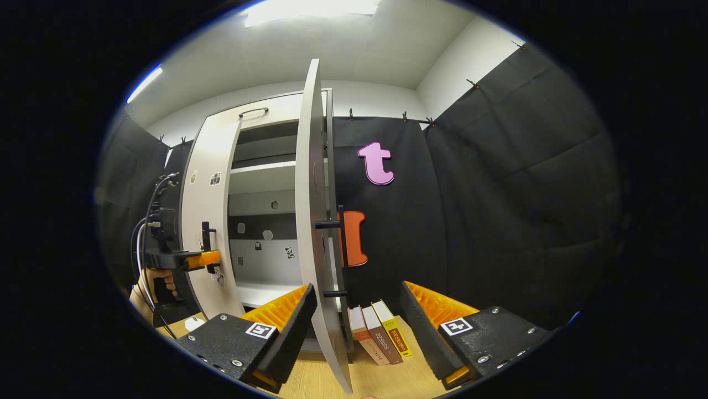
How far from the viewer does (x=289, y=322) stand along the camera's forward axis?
7.5 centimetres

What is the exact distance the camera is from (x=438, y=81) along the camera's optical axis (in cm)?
90.5

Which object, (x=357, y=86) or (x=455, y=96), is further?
(x=357, y=86)

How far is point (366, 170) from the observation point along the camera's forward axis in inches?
27.64

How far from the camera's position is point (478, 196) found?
520mm

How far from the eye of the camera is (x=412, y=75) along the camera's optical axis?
41.26 inches

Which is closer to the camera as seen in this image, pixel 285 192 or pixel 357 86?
pixel 285 192

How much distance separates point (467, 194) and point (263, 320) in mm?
702

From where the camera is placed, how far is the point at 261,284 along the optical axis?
45.2cm

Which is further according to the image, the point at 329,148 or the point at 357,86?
the point at 357,86

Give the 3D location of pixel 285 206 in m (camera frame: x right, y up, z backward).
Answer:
(-0.226, -0.012, -0.546)

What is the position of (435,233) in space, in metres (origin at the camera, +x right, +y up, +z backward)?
(0.333, -0.138, -0.677)

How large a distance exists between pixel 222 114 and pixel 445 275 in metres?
1.065

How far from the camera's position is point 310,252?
12.6 cm

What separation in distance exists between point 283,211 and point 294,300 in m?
0.480

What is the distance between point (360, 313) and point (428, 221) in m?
0.492

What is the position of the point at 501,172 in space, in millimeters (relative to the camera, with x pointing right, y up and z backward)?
(465, 112, -410)

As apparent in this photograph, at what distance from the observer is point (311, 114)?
0.490 feet

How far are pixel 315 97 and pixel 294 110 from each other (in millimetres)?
236

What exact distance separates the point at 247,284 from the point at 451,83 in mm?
1590

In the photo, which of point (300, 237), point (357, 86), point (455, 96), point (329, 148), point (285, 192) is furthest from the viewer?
point (357, 86)

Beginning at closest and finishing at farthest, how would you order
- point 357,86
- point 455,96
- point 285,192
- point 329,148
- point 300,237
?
point 300,237
point 329,148
point 285,192
point 455,96
point 357,86

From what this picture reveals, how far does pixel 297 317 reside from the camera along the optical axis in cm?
8.3
